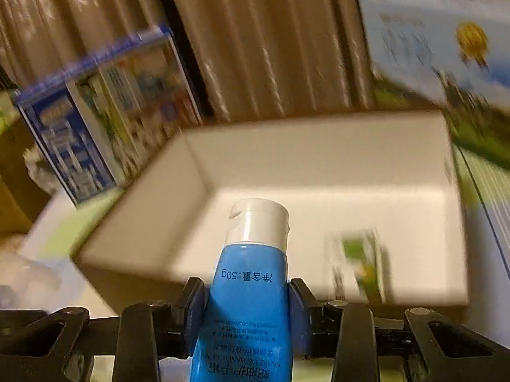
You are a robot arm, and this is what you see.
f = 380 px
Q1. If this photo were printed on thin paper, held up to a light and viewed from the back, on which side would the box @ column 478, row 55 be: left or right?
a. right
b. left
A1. b

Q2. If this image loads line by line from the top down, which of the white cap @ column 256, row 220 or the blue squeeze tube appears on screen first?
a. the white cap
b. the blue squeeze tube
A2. a

